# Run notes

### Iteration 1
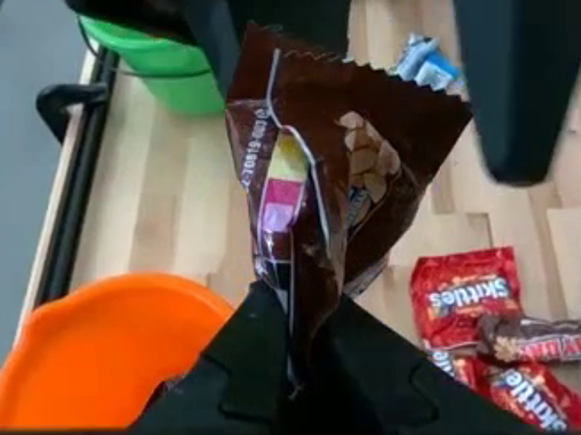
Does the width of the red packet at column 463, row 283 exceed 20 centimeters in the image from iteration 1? No.

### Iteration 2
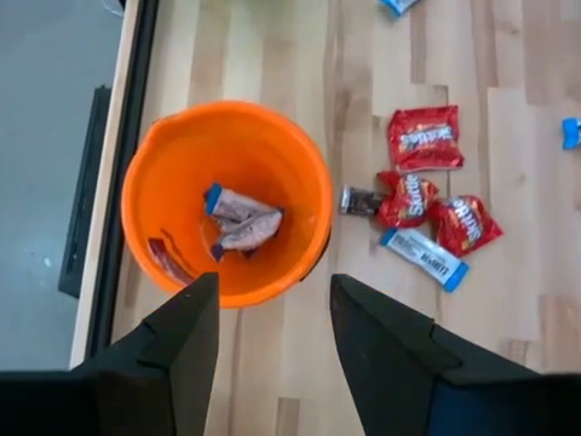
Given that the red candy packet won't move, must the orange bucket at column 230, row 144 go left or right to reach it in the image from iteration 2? right
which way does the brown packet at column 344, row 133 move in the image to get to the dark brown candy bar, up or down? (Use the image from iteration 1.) down
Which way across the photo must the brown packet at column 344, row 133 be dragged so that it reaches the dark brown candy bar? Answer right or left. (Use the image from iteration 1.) right
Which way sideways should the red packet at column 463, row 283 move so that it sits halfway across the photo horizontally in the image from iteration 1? left
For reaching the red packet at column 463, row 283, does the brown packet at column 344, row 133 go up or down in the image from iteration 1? down
